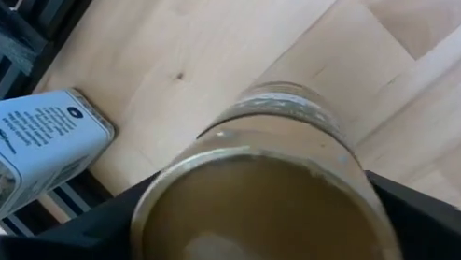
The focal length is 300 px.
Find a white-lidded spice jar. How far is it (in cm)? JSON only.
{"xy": [13, 146], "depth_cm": 13.1}
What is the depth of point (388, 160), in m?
0.157
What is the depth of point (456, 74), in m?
0.140
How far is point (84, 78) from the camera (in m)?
0.187
